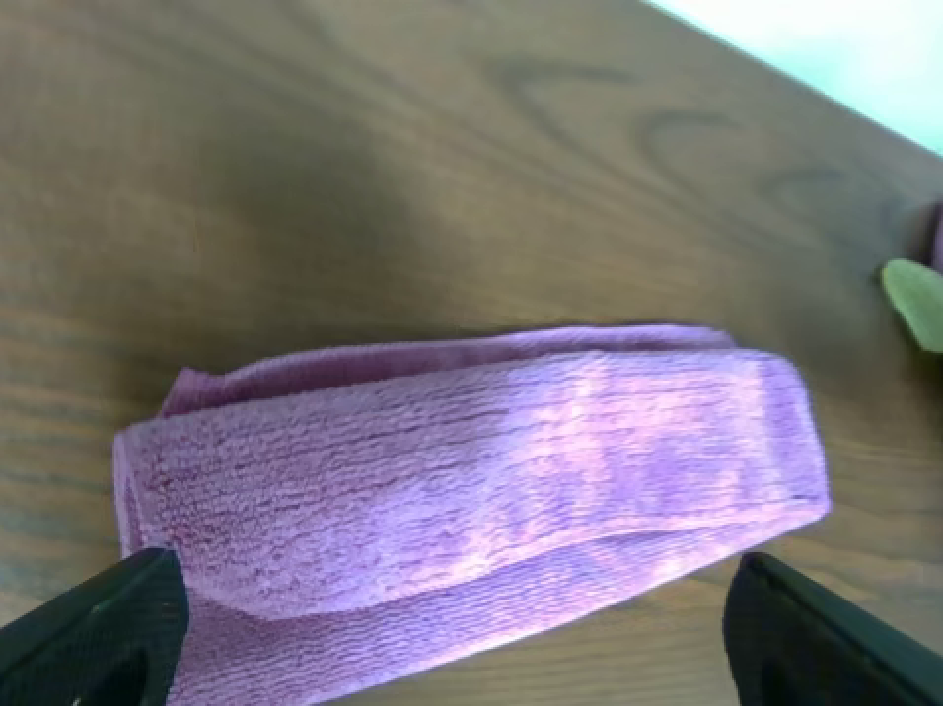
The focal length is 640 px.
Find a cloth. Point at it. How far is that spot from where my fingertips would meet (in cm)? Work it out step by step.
Where the fingertips would meet: pixel (443, 583), depth ≈ 9.5 cm
Cloth: pixel (468, 484), depth ≈ 23.0 cm
Ahead = object depth - fingertip depth = 23.0 - 9.5 = 13.5 cm
Right of the fingertips ≈ 0.7 cm
Down from the fingertips ≈ 1.2 cm
Straight-line distance = √(ahead² + right² + down²) = √(13.5² + 0.7² + 1.2²) = 13.6 cm
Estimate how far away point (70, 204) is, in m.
0.213
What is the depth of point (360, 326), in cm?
25.1
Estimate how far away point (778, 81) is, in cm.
45.2
